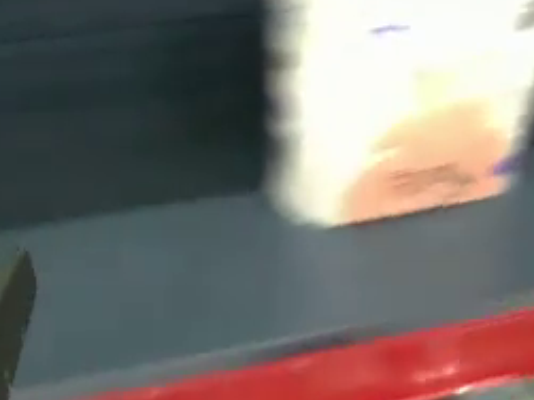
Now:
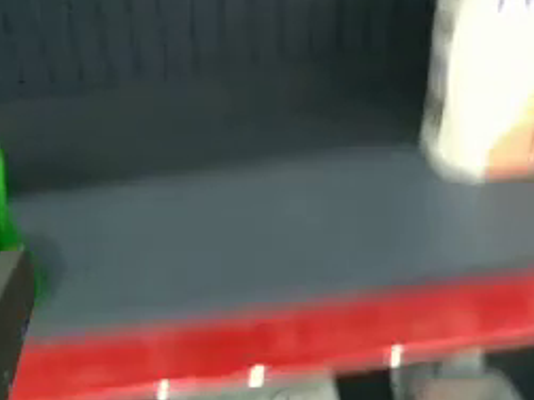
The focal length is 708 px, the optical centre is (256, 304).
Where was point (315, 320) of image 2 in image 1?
out of view
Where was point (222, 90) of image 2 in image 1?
[60, 128]
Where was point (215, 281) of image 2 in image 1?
[33, 361]
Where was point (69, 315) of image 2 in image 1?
out of view
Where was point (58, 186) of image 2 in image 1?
out of view
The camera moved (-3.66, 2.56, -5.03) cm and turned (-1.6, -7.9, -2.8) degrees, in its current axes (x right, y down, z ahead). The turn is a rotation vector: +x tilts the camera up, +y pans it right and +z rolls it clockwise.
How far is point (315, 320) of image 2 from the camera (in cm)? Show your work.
In image 1: out of view, so can't triangulate
Depth by eye ≈ 36.9 cm
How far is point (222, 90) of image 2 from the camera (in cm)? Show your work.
In image 1: (60, 128)
Lens distortion: small
Without the rotation = (60, 128) rotated by (1.6, 7.9, 2.8) degrees = (170, 105)
Shift in x = 170 − 222 = -52 px
Pixels from centre = 170 − 256 = -86 px
Depth = (focal length × move right − pixels from centre × move ahead) / shift = (708 × (-3.66) − (-86) × (-5.03)) / (-52) = (-2591.28 − 432.58) / (-52) = -3023.86 / (-52) = 58.2 cm
